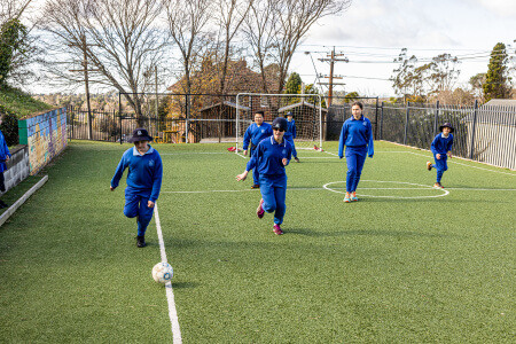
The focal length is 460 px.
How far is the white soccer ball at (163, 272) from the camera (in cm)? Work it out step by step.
Endpoints: (151, 272), (173, 272)
Physical size ≈ 24.8 cm
Size in pixels = 173 − 151 = 22 px
Depth = focal length × physical size / size in pixels = 460 × 24.8 / 22 = 518.5 cm
